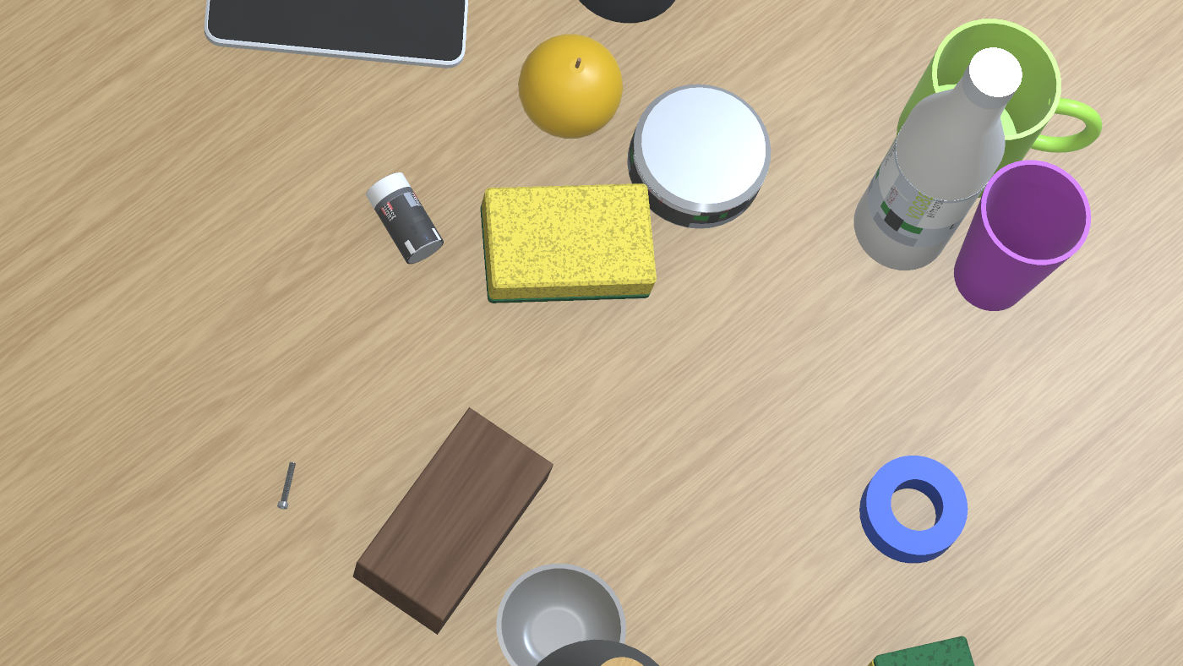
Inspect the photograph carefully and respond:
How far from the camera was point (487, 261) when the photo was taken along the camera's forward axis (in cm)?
196.4

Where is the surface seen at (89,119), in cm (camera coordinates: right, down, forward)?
(-30.4, -12.9, 197.3)

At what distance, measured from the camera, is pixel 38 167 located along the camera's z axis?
6.422ft

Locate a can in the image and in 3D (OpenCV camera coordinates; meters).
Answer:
[700,155], at (0.066, -0.108, 1.983)

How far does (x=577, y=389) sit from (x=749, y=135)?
190 mm

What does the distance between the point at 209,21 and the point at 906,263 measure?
0.453 m

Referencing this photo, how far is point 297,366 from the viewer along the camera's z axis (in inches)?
76.29

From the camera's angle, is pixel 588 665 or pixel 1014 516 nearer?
pixel 588 665

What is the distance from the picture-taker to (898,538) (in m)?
1.934

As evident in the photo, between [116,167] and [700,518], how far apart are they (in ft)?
1.346

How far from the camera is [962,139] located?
6.090ft

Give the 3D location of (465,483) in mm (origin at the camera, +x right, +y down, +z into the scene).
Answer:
(-73, 87, 1893)

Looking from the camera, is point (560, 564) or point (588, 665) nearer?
point (588, 665)

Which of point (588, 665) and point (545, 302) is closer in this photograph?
point (588, 665)

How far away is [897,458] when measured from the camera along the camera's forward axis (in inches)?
76.81

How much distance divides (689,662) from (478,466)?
16.9 cm

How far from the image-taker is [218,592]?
1884 mm

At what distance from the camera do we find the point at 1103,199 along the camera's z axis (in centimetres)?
205.0
